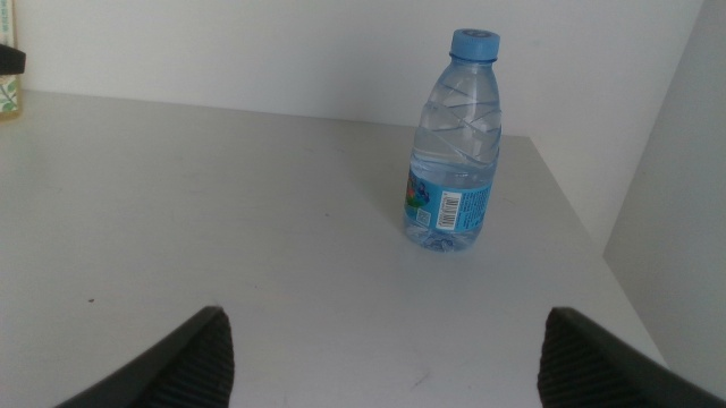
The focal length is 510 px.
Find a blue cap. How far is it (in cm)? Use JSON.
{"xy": [474, 43], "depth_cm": 34.3}
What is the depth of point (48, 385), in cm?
28.0
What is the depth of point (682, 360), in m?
0.55
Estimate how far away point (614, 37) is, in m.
0.57
